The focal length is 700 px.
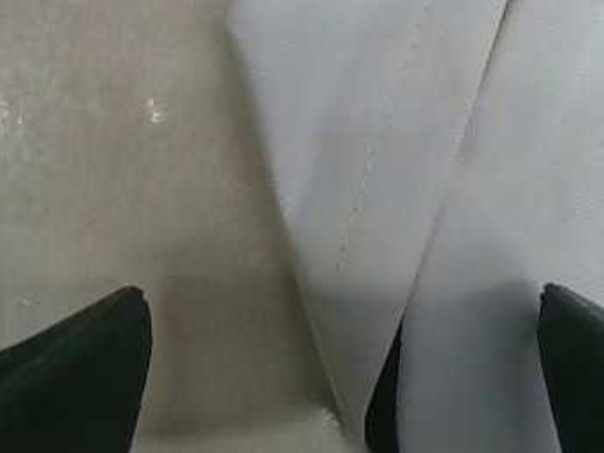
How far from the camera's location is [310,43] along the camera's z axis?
15.3 centimetres

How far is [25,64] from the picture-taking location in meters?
0.155

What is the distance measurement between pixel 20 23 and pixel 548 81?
0.125 metres

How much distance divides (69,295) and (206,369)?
0.118 ft

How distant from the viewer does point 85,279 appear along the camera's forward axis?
0.161 m

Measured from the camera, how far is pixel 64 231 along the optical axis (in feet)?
0.523

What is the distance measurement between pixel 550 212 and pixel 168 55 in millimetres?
102

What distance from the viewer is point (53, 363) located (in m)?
0.102

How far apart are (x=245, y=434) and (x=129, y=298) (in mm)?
54

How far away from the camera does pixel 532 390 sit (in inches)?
6.20

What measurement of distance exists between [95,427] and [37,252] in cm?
5.7

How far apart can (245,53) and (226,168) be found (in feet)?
0.088

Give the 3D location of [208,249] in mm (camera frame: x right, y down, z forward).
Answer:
(-22, 5, 165)

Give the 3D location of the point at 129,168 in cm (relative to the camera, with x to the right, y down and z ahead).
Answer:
(-3.9, -1.3, 16.0)

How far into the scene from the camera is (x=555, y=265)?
6.91 inches

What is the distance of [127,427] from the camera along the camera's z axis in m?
0.130

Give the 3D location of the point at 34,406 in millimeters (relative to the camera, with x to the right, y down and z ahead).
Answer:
(-35, 24, 94)

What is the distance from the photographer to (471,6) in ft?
0.513
